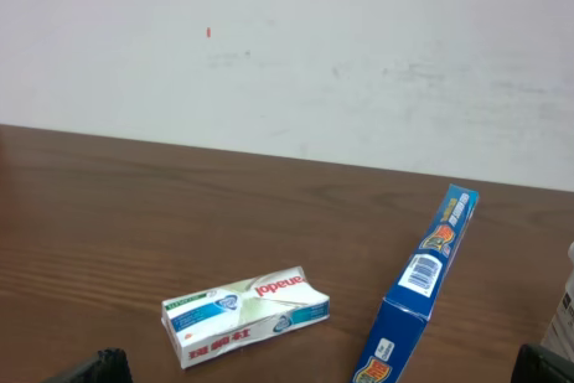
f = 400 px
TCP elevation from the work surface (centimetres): 16.6
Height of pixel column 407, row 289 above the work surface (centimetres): 10.3
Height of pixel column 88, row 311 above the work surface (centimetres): 0.0
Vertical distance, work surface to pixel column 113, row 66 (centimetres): 10.9
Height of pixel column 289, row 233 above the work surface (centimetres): 0.0
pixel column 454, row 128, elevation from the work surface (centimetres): 7.6
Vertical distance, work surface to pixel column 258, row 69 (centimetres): 12.6
